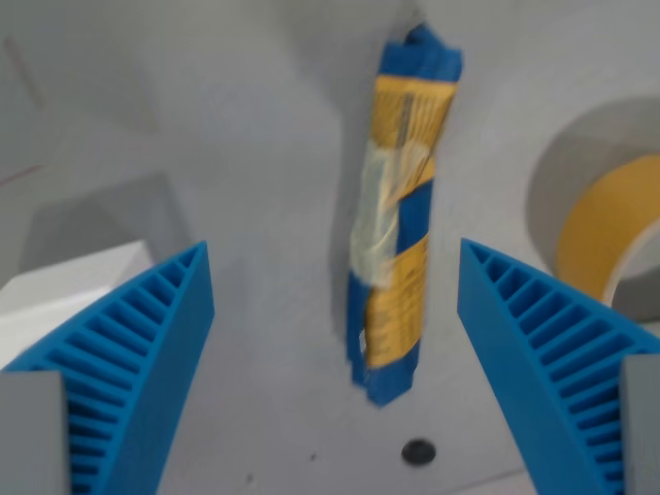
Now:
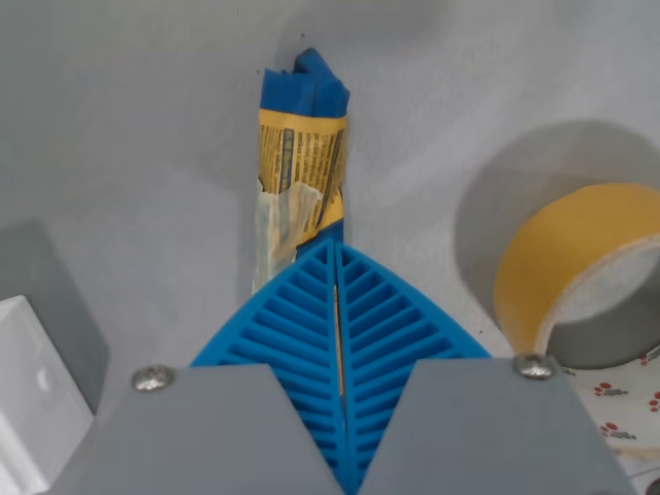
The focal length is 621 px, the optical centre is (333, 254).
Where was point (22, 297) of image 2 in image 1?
[143, 241]
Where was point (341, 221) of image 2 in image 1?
[432, 178]
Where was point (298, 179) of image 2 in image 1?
[412, 138]
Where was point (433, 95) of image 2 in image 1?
[521, 70]
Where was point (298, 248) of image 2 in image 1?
[399, 201]
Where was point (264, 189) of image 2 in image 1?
[379, 146]
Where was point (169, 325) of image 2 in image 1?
[267, 269]
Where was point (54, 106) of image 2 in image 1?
[188, 67]
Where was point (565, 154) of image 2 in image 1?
[630, 127]
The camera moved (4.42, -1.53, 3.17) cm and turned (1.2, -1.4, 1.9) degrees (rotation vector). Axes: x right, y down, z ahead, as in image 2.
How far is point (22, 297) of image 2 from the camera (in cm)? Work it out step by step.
Same point in image 1: (143, 241)
Lens distortion: small
With the camera's turn undone = (143, 241) rotated by (-1.2, 1.4, -1.9) degrees = (159, 260)
Disparity in x = 159 - 22 = 137 px
Pixels from centre = 159 - 333 = -174 px
Depth = (focal length * move right - pixels from centre * move ahead) / disparity = (621 * 4.42 - (-174) * 3.17) / 137 = (2744.82 - (-551.58)) / 137 = 3296.4 / 137 = 24.1 cm
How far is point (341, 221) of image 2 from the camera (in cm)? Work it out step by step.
Same point in image 1: (432, 178)
Lens distortion: small
With the camera's turn undone = (432, 178) rotated by (-1.2, 1.4, -1.9) degrees = (445, 187)
Disparity in x = 445 - 341 = 104 px
Pixels from centre = 445 - 333 = 112 px
Depth = (focal length * move right - pixels from centre * move ahead) / disparity = (621 * 4.42 - 112 * 3.17) / 104 = (2744.82 - 355.04) / 104 = 2389.78 / 104 = 23.0 cm
